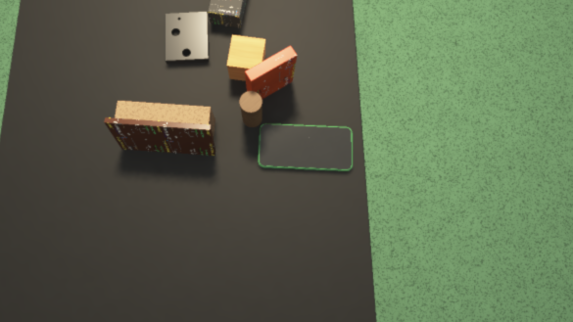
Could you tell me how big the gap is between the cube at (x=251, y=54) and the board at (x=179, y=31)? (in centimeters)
3.9
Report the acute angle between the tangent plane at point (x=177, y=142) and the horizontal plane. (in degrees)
76
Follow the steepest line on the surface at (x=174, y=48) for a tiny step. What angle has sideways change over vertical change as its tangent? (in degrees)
90
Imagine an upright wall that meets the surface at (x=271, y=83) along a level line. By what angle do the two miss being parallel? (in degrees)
0
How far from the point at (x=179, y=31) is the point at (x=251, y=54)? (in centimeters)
14.7
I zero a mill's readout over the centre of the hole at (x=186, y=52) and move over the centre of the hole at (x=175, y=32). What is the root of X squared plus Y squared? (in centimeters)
4.2
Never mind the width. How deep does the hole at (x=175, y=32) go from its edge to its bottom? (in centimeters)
1.1
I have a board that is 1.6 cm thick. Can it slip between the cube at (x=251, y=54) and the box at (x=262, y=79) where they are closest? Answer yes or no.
No.
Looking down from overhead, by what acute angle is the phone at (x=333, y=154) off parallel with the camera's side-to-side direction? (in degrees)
2
